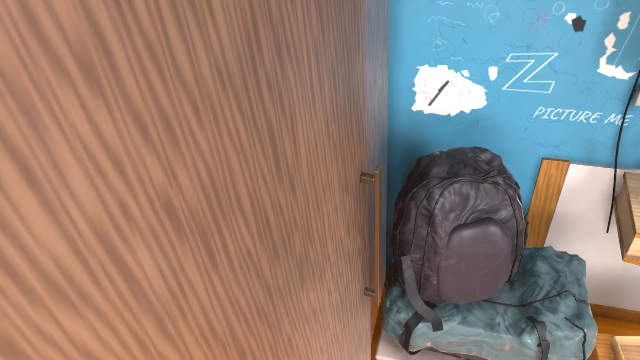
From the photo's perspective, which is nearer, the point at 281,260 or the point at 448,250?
the point at 281,260

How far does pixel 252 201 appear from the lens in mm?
502

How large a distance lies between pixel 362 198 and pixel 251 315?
0.387 metres

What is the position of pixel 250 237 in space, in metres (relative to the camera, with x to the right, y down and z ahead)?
(-0.066, 0.054, 0.515)

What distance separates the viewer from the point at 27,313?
0.278m

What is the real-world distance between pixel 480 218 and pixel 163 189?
1.101 meters

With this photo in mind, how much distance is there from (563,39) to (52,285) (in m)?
1.340

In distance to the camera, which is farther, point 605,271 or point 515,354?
point 605,271

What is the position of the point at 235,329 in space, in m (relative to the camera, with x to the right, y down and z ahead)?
(-0.081, 0.144, 0.525)

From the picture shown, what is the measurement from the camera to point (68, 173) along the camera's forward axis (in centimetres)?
28.4

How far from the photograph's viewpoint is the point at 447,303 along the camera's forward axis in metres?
1.476

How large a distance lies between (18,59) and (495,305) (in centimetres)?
141.4

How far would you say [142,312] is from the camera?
37.3 cm

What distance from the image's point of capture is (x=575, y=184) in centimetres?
160.8

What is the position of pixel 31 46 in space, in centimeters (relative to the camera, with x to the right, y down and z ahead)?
(-13.1, -6.1, 24.8)

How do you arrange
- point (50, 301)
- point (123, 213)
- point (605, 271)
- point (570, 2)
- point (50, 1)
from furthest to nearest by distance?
point (605, 271), point (570, 2), point (123, 213), point (50, 301), point (50, 1)

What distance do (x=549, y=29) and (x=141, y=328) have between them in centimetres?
126.0

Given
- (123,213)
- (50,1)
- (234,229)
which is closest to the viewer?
(50,1)

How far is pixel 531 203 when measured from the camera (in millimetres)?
1701

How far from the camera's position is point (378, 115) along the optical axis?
142.6 centimetres

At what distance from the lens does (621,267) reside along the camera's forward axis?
1788 millimetres

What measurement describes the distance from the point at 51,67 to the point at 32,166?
0.048 metres

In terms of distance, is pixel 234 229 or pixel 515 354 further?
pixel 515 354
